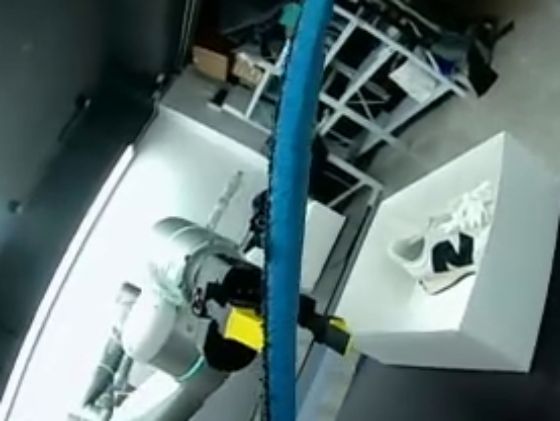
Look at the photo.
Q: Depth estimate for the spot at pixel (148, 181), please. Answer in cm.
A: Depth: 488.3cm.
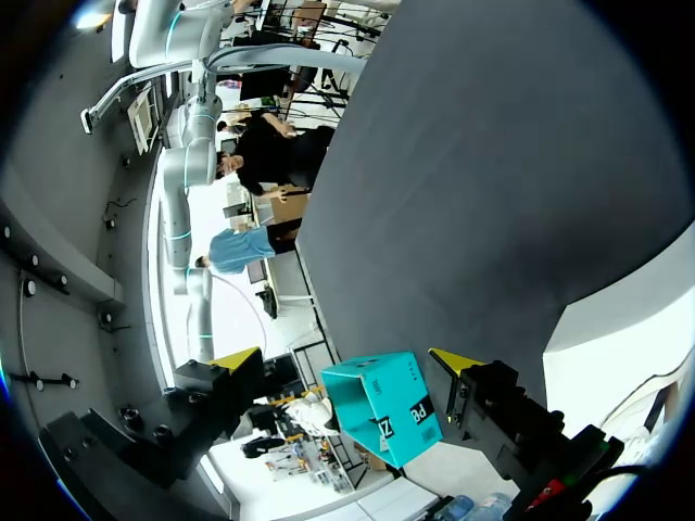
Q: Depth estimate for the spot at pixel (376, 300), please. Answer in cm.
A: Depth: 64.6cm.
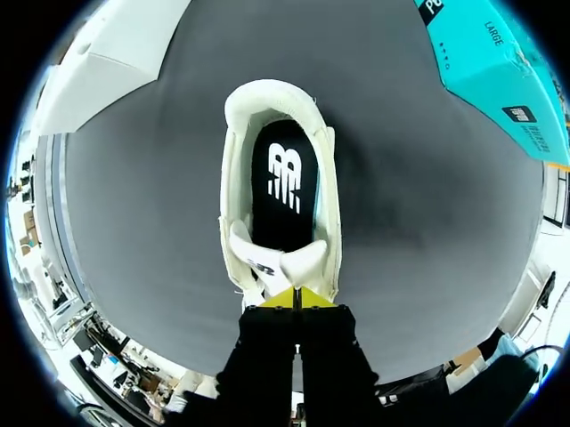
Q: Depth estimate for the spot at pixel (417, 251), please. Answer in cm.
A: Depth: 21.2cm.
